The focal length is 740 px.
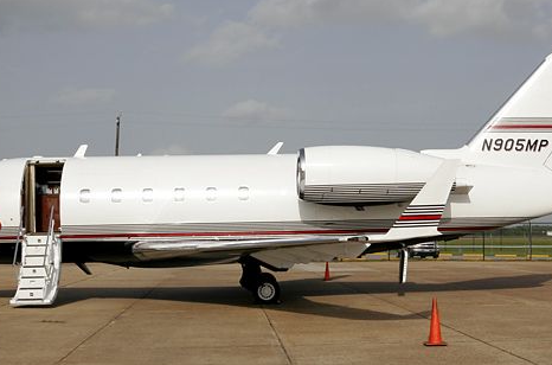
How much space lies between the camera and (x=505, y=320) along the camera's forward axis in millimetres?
13675

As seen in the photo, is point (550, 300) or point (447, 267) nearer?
point (550, 300)

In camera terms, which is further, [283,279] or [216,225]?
[283,279]

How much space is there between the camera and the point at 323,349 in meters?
10.5

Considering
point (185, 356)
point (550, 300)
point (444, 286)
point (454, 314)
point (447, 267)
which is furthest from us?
point (447, 267)

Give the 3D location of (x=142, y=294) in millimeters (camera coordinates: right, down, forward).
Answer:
(-3461, 2910, 19062)

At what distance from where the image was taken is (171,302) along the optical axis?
16983 mm

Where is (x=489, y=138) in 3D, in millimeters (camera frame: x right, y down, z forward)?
(4987, -1031, 17307)

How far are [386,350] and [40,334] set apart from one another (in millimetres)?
5741

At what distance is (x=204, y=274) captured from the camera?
27922 mm

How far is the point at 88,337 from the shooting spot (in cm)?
1189

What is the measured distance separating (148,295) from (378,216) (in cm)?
638

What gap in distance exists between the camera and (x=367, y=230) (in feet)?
53.5

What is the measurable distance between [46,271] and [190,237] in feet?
10.2

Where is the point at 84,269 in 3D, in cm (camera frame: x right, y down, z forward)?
(-453, 206, 1738)

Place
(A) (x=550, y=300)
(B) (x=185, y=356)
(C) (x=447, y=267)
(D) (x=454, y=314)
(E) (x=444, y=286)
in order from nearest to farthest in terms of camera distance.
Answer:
(B) (x=185, y=356)
(D) (x=454, y=314)
(A) (x=550, y=300)
(E) (x=444, y=286)
(C) (x=447, y=267)

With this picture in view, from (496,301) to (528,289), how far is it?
141 inches

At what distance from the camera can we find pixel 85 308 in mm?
15900

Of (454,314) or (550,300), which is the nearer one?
(454,314)

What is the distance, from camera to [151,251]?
52.0ft

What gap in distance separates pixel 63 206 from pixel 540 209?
10790 mm

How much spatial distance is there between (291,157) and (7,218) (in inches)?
261

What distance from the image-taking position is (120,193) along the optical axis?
16.5 metres
